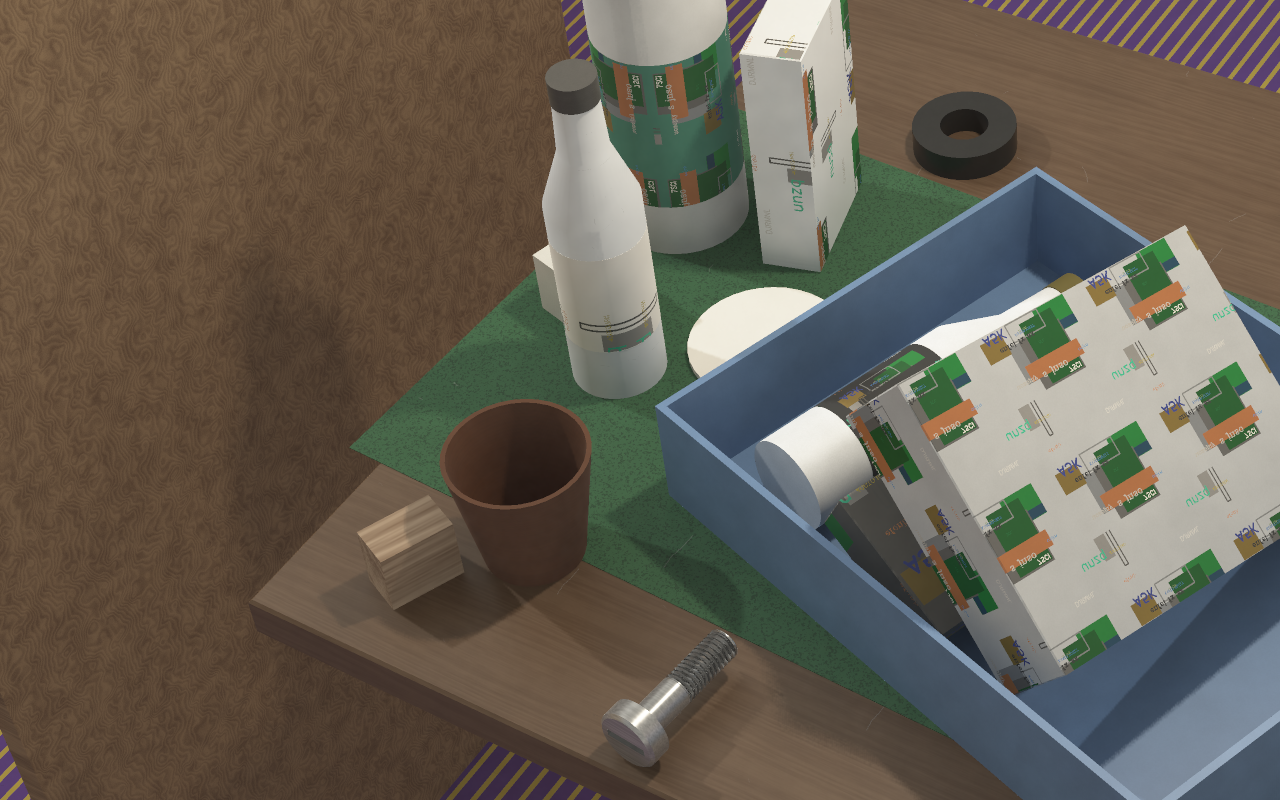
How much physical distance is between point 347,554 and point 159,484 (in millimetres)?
395

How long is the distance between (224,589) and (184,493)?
0.114 m

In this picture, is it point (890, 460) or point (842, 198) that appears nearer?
point (890, 460)

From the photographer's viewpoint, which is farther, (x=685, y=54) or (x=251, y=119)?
(x=251, y=119)

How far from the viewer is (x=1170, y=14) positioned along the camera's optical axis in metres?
3.212

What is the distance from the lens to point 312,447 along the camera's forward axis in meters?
2.174

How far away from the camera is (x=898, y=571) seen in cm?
153.9

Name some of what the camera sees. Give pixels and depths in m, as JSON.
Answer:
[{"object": "box", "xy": [801, 127], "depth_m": 1.717}]

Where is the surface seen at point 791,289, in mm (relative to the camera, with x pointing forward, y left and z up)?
(1785, -96, 70)

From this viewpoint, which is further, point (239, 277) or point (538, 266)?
point (239, 277)

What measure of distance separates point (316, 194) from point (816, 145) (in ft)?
1.570

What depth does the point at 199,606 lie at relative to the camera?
2117 mm

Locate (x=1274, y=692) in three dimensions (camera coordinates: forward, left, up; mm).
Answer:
(1514, -343, -158)

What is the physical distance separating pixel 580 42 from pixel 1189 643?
1.882 metres

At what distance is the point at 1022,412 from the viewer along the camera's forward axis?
1480mm

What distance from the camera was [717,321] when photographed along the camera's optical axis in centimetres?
177.2

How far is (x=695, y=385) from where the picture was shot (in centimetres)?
163.1

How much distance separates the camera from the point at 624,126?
176.5cm
